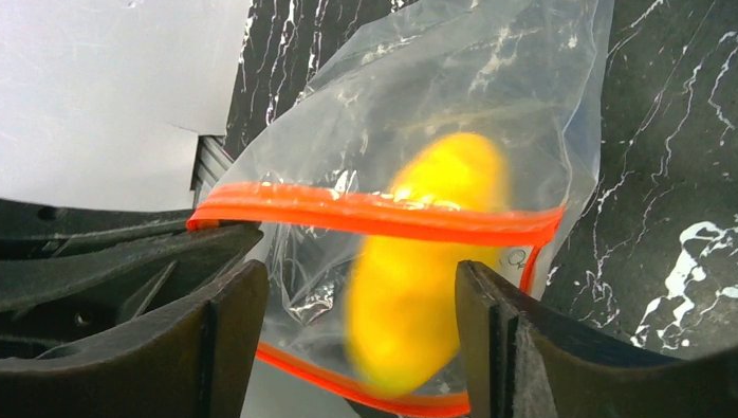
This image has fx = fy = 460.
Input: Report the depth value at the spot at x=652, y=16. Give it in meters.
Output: 0.272m
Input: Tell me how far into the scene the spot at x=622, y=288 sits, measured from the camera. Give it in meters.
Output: 0.293m
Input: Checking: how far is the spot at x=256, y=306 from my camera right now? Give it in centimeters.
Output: 14.0cm
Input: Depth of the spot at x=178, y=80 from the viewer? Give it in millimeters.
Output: 646mm
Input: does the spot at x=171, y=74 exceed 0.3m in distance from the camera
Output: Yes
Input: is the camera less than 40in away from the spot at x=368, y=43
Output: Yes
